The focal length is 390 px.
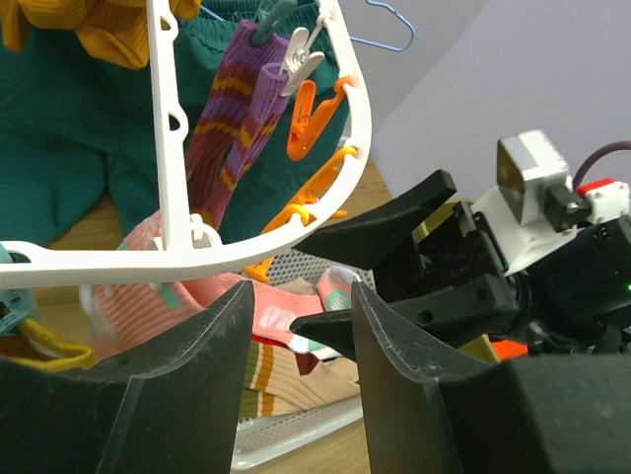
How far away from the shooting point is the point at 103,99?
44.0 cm

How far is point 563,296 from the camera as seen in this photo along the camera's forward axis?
0.807ft

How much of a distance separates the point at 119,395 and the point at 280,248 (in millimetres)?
128

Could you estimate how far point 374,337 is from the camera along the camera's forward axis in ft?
0.312

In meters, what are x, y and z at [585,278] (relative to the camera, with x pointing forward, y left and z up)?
(0.233, -0.163, -0.023)

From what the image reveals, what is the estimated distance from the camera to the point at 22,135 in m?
0.482

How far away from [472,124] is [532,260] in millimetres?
736

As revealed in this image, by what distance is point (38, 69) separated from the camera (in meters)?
0.412

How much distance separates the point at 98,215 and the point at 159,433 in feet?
1.931

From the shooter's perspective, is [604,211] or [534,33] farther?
[534,33]

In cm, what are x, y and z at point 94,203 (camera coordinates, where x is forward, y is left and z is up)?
(55.4, 32.4, 5.5)

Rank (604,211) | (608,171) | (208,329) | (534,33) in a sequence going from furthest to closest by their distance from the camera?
(534,33) > (608,171) > (604,211) > (208,329)

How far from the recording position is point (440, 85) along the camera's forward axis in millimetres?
919

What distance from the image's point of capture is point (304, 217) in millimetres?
186

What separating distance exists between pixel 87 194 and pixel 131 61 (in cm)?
29.1

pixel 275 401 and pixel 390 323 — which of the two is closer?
pixel 390 323

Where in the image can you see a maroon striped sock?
[232,129]

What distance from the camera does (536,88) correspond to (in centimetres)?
76.4
